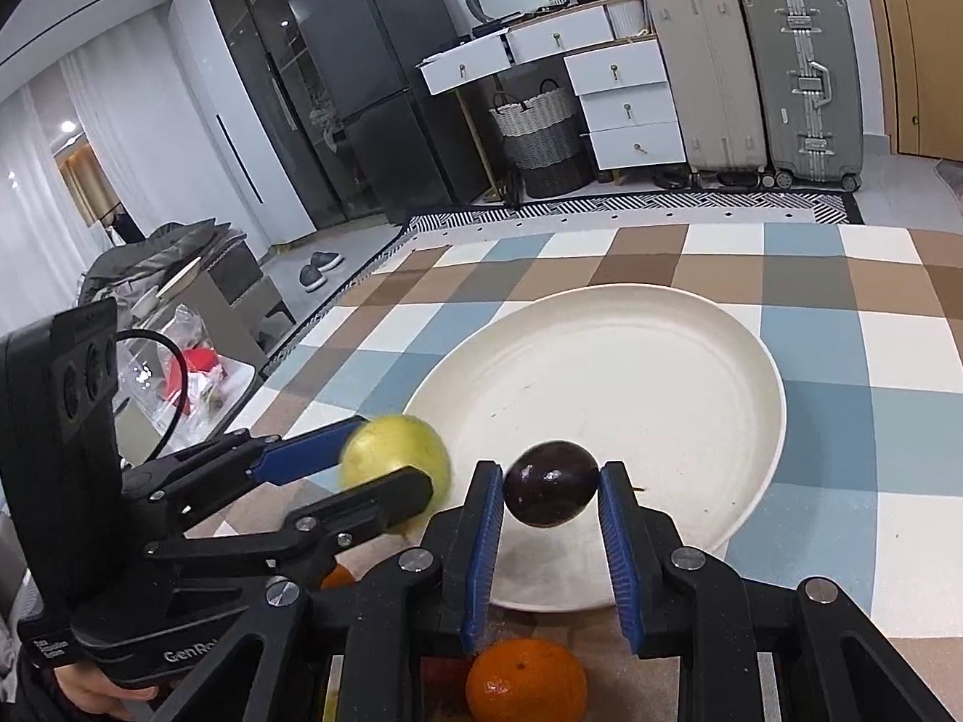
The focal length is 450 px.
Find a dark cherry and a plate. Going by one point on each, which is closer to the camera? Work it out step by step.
Dark cherry: pixel (550, 482), depth ≈ 11.7 cm
Plate: pixel (651, 378), depth ≈ 23.9 cm
Compare the depths: 11.7 < 23.9
Answer: dark cherry
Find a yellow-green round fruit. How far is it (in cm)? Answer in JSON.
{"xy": [392, 443], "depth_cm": 15.6}
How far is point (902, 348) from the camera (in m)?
0.197
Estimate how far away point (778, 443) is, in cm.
15.9
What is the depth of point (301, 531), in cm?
11.4
